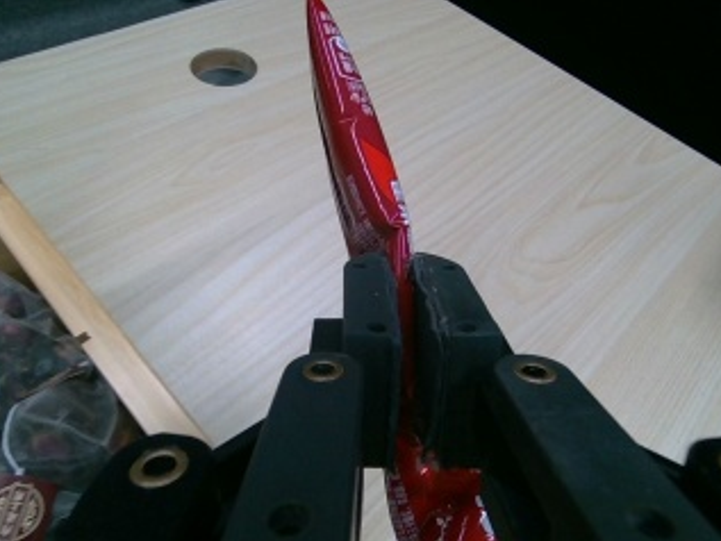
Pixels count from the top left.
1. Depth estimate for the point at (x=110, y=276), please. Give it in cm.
25.8cm
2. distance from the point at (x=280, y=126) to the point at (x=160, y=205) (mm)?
105mm
